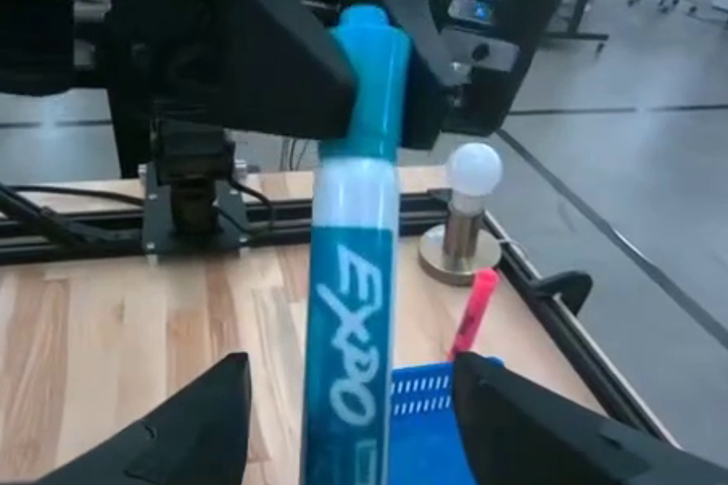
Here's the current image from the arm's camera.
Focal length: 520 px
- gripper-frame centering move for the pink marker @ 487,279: 14.7 centimeters to the right; 10.1 centimeters down
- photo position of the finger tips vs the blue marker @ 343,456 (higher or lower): higher
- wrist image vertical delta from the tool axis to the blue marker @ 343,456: 0.7 centimeters down
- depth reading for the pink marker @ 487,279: 44.5 centimeters
